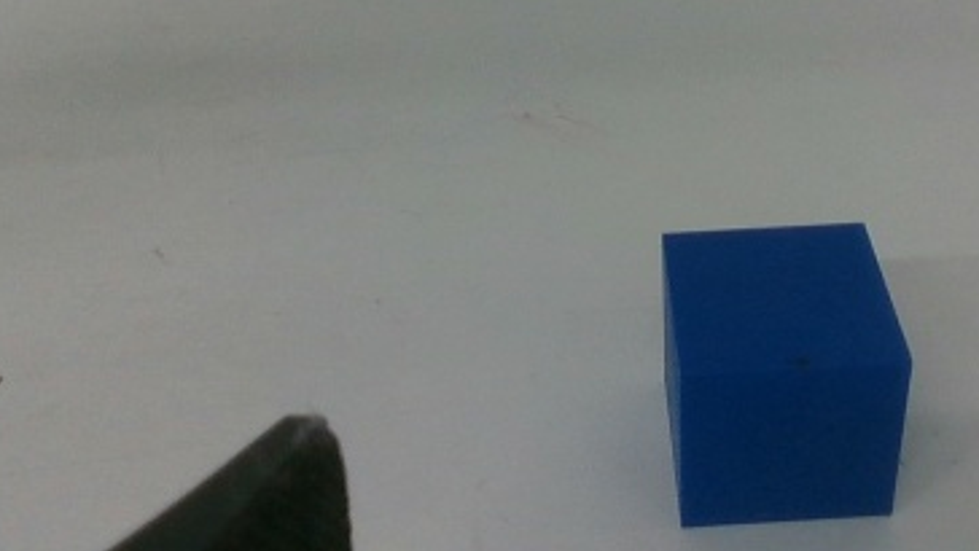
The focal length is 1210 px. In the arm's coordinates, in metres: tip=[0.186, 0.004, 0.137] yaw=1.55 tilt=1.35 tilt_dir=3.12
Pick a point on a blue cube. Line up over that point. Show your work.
Blue cube: at (781, 374)
Going straight down, the gripper lands: below the image
Error right in the image ≈ 0.024 m
Error up in the image ≈ 0.113 m
Image right, in the arm's axes = (cos(yaw), sin(yaw)) = (cos(1.55), sin(1.55)) = (0.021, 1.000)
Image up, in the arm's axes = (-sin(yaw), cos(yaw)) = (-1.000, 0.021)
Move = error right × image right + error up × image up = 0.024 × (0.021, 1.000) + 0.113 × (-1.000, 0.021) = (-0.112, 0.026) m
Goal = tip + move = (0.186, 0.004) + (-0.112, 0.026) = (0.074, 0.030) m
Distance to move = √((-0.112)² + 0.026²) = 0.115 m
Already lined up (within 0.02 m)? 0.115 ≥ 0.02, so no
